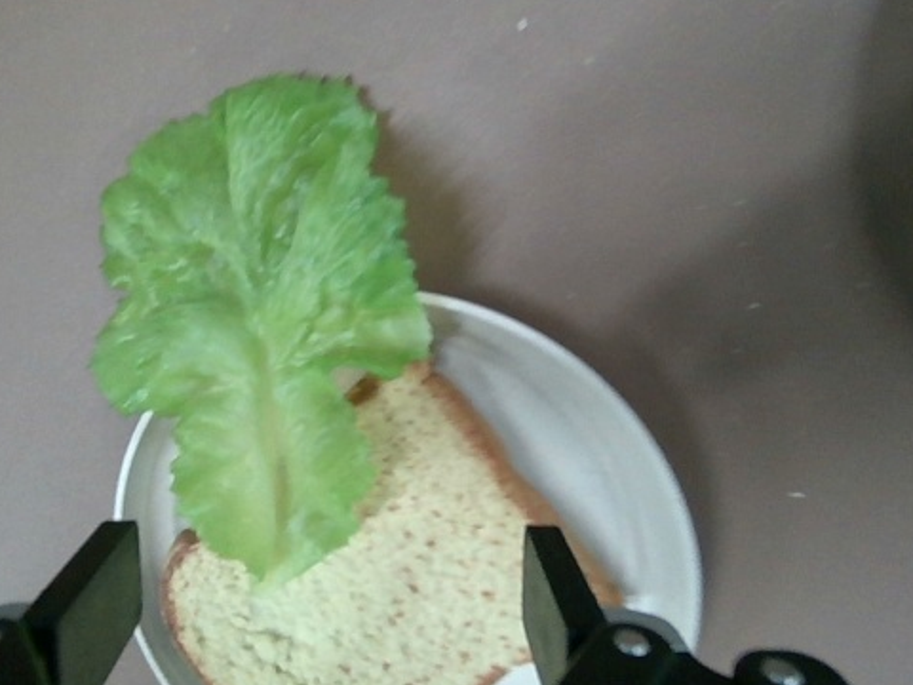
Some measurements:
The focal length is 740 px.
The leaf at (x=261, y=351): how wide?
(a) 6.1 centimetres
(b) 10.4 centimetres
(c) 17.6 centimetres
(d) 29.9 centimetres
(b)

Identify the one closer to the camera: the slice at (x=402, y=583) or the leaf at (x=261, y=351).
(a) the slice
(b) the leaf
(b)

